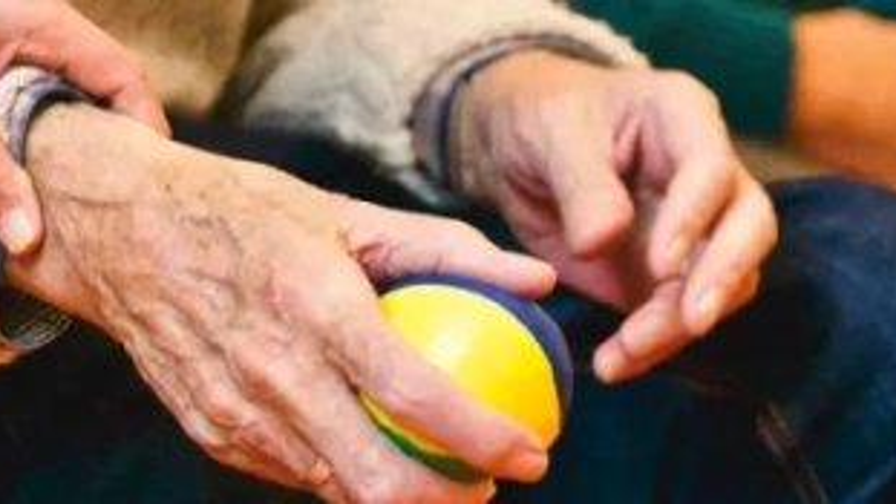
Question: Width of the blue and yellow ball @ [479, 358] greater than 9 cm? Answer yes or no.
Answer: No

